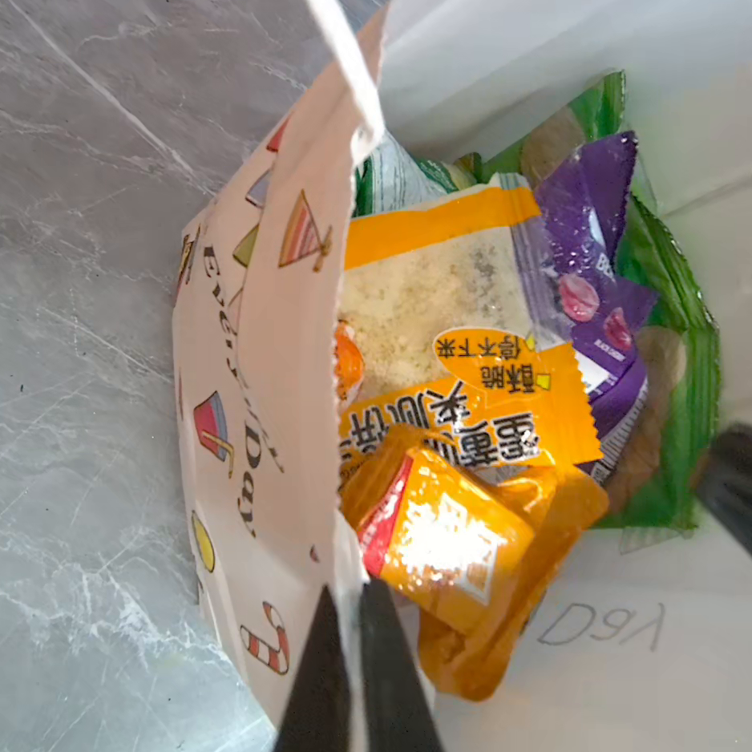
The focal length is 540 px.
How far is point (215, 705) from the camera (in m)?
0.297
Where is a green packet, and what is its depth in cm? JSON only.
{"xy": [677, 341], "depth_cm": 20.5}
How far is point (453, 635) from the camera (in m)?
0.139
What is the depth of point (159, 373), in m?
0.338
